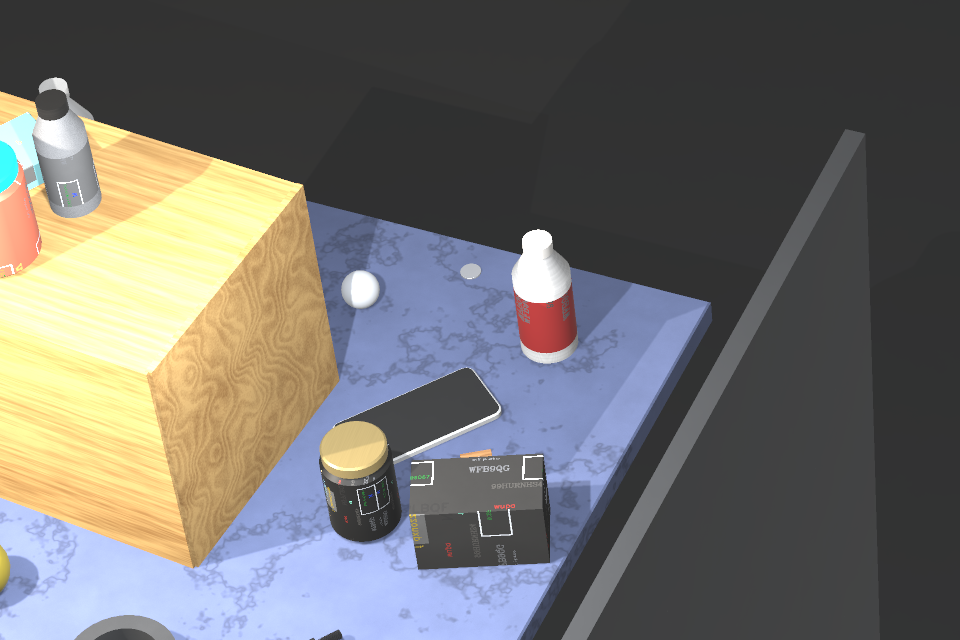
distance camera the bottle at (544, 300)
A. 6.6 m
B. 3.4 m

B. 3.4 m

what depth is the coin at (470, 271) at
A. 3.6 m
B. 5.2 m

A. 3.6 m

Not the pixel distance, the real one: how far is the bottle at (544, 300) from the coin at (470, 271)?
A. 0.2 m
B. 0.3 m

A. 0.2 m

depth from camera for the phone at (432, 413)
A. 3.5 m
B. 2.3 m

A. 3.5 m

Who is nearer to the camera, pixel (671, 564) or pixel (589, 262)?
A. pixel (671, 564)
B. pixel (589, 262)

A. pixel (671, 564)

